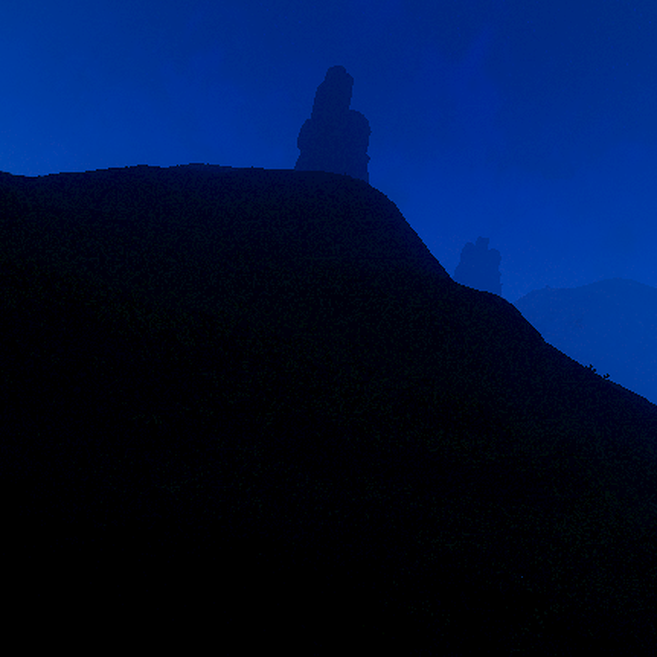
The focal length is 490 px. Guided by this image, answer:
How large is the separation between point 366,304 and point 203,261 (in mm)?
9545

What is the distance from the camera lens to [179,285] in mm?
23228

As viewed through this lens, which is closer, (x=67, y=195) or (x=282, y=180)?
(x=67, y=195)

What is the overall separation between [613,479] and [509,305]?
624 inches

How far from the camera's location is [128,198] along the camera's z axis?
3327 centimetres

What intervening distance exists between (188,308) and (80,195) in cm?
1770

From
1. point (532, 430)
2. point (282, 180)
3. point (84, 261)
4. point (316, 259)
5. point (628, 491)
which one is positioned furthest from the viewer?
point (282, 180)

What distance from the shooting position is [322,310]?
2344 cm

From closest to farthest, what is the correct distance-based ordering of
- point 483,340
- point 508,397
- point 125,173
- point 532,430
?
point 532,430
point 508,397
point 483,340
point 125,173

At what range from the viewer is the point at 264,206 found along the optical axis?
3673cm

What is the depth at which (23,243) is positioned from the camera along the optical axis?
67.0 feet

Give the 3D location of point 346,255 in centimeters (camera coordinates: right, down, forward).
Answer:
(130, -516, 3480)

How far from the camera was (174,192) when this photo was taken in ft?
116

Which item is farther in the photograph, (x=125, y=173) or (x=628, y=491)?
(x=125, y=173)

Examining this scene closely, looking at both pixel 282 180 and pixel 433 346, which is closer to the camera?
pixel 433 346

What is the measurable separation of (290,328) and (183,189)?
22508 millimetres

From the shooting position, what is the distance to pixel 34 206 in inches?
977

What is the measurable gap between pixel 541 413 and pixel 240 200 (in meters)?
25.9

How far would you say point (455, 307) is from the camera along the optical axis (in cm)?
2773

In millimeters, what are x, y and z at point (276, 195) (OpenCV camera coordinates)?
(-4264, -10890, 40704)

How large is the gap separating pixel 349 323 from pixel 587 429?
1423 centimetres

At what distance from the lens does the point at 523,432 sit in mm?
20329

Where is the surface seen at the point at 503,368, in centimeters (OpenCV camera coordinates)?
(986, 224, 2742)
